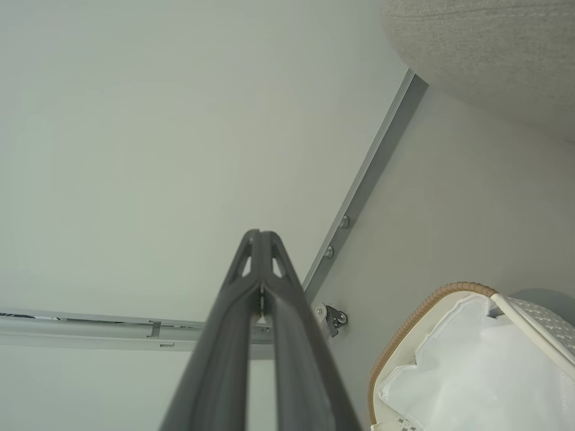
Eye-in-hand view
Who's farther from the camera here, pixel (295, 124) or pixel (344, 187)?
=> pixel (344, 187)
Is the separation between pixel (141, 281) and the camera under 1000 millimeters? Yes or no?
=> yes
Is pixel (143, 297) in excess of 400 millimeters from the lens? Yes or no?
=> yes
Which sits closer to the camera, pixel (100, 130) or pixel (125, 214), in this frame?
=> pixel (100, 130)
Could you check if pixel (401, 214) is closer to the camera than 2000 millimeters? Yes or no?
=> yes
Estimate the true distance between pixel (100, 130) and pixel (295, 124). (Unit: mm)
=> 397
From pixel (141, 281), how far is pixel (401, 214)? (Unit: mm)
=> 671
